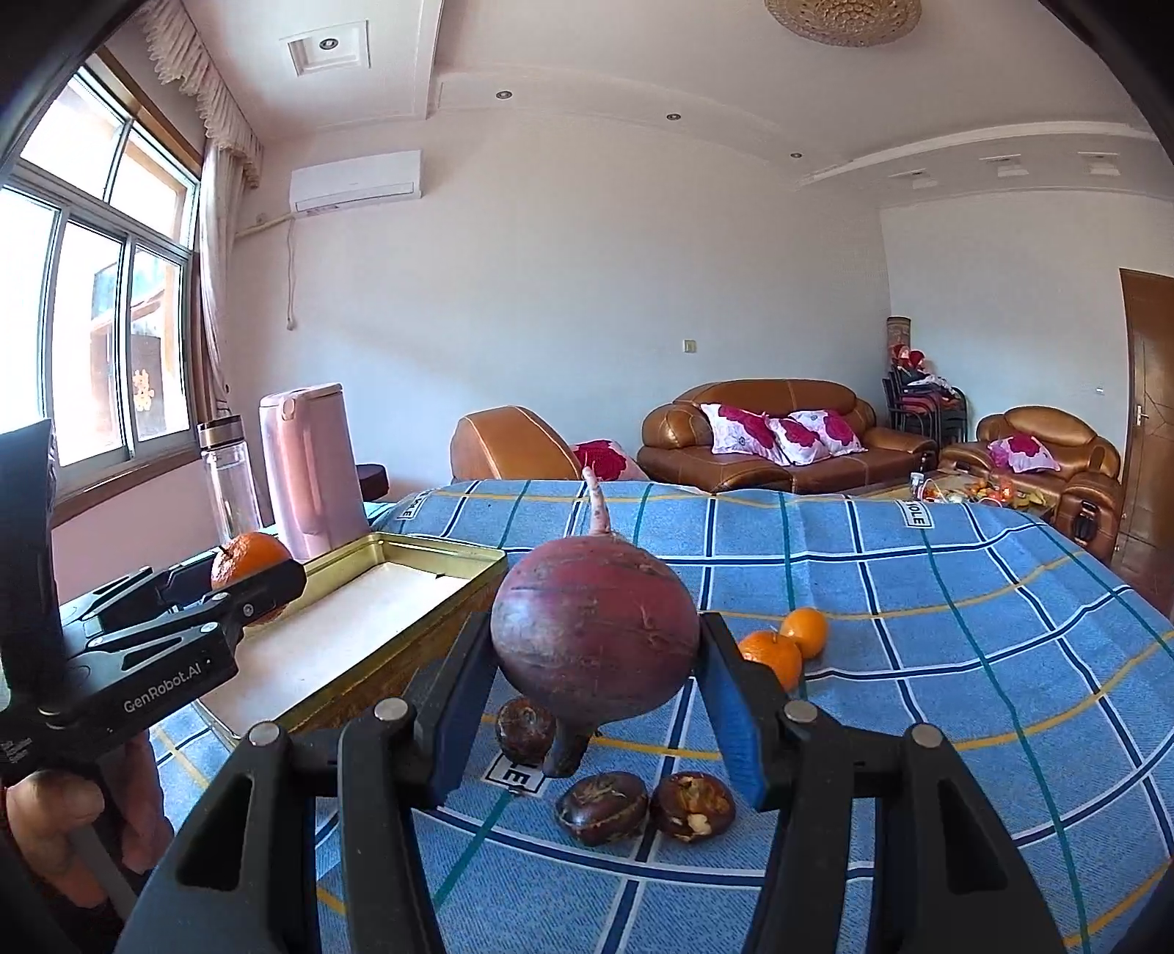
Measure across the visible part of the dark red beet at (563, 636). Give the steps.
True span ~ 4.4 cm
Edges: (510, 681), (657, 559)
Span in pixels = sqrt((657 - 510)**2 + (681 - 559)**2) = 191 px
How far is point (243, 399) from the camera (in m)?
2.002
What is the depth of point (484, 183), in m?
2.168
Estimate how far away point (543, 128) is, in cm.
215.3
